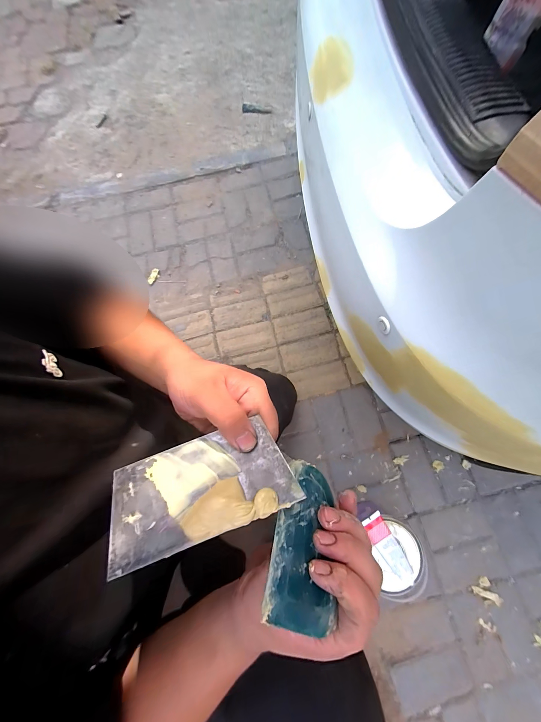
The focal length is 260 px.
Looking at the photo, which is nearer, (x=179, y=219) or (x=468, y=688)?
(x=468, y=688)

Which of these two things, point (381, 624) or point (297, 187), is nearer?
point (381, 624)

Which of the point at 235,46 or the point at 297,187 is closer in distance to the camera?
the point at 297,187

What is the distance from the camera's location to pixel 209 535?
0.589 ft

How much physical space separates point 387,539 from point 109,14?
3.080m

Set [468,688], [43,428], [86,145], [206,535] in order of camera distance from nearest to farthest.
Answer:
[206,535] → [43,428] → [468,688] → [86,145]

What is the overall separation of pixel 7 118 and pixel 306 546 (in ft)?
7.278

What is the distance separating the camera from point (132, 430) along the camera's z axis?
1.061ft

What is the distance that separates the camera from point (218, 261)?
1.047m

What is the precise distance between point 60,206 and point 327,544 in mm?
1578

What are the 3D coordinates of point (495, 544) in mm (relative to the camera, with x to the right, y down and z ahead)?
(625, 511, 735)

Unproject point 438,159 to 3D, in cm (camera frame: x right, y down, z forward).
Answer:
(20.0, -23.9, 31.3)

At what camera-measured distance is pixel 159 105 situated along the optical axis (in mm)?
1325

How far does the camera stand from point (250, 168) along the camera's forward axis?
1.179 metres

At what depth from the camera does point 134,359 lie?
30.5cm

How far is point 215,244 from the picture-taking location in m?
1.082

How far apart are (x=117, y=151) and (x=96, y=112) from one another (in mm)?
315

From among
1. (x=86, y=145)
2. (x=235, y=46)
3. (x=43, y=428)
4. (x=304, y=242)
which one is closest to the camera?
(x=43, y=428)

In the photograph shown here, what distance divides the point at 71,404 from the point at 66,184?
1.483m

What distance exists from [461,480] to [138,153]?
1842 millimetres

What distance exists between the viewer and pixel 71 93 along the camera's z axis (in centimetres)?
136.5

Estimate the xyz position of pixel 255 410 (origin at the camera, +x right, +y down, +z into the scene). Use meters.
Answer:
(-0.013, 0.043, 0.228)

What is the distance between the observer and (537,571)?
716 millimetres
